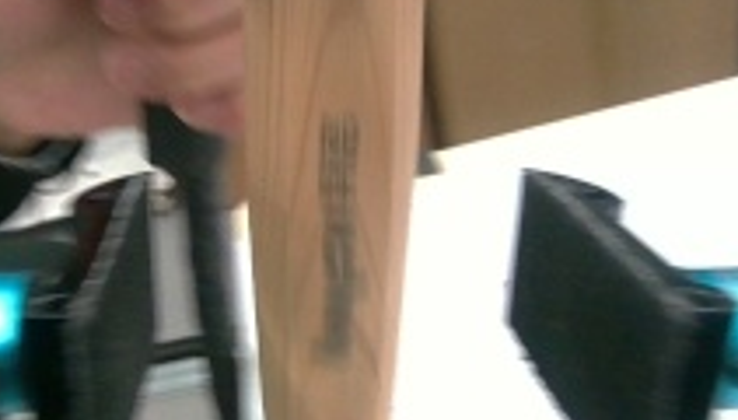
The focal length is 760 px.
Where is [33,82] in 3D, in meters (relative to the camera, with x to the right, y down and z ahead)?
(-0.104, -0.040, 0.224)

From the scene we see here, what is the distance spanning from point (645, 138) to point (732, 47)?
1710 mm

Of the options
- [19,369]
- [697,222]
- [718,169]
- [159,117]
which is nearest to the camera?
[19,369]

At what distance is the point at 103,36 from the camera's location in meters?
0.213

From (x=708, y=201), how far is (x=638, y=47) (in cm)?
163.2

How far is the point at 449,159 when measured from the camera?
581 millimetres

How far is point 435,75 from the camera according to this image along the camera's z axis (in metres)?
1.907

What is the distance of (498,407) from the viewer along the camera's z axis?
0.338m

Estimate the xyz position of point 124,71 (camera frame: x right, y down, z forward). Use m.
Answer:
(-0.065, -0.037, 0.195)

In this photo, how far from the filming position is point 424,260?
45.3 cm

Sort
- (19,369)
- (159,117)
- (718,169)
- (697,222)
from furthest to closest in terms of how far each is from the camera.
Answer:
(718,169), (697,222), (159,117), (19,369)

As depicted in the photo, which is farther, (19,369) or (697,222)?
(697,222)

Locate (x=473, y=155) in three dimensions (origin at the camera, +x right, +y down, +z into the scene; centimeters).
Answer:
(7.5, -4.0, 57.9)

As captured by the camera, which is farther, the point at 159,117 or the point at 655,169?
the point at 655,169

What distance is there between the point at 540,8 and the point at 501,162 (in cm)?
142.6

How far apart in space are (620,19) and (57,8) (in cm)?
189.8

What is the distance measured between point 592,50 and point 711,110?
144.8cm

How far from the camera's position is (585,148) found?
0.548 m

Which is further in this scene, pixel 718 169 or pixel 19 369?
pixel 718 169

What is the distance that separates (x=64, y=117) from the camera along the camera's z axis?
23.2cm

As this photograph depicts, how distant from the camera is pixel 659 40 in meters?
1.979

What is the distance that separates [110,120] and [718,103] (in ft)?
1.582

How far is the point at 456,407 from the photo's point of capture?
0.341m
